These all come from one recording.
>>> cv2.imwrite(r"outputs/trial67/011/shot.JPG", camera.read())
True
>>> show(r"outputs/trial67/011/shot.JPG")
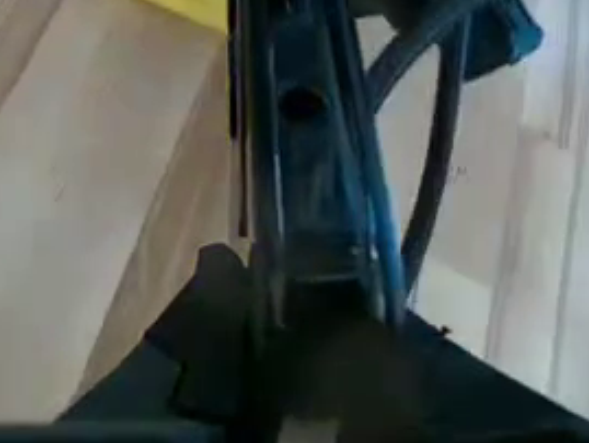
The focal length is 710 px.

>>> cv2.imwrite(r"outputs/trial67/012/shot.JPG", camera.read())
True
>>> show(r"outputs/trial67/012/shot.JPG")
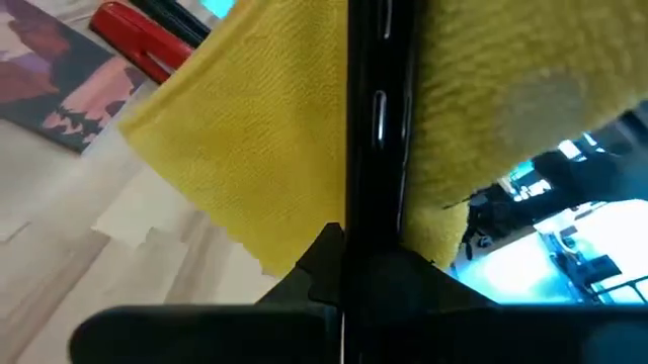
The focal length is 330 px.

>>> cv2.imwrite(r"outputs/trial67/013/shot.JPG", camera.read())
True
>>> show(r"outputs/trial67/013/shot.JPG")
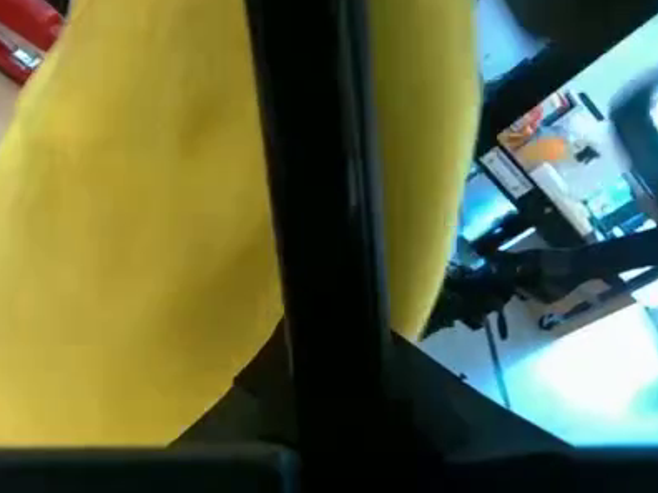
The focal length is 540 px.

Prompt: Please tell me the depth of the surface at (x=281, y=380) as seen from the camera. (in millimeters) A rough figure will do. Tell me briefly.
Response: The depth of the surface at (x=281, y=380) is 75mm.

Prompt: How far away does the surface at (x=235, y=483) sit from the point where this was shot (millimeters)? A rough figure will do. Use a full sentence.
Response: In this image, the depth of the surface at (x=235, y=483) is roughly 35mm.

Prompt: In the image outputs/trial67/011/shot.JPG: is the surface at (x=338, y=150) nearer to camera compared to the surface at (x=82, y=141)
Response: Yep.

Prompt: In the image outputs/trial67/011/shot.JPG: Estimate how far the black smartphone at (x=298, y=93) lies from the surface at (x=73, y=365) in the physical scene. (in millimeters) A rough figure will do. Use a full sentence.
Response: Going straight from the surface at (x=73, y=365) to the black smartphone at (x=298, y=93) covers 208mm.

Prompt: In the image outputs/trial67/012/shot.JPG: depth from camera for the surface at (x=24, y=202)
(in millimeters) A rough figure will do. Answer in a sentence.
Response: The distance between the camera and the surface at (x=24, y=202) comes out to 280mm.

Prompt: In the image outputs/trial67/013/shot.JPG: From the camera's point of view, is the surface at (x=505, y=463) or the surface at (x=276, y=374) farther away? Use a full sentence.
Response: Seen from the camera, of the surface at (x=276, y=374) and the surface at (x=505, y=463) the further one is the surface at (x=276, y=374).

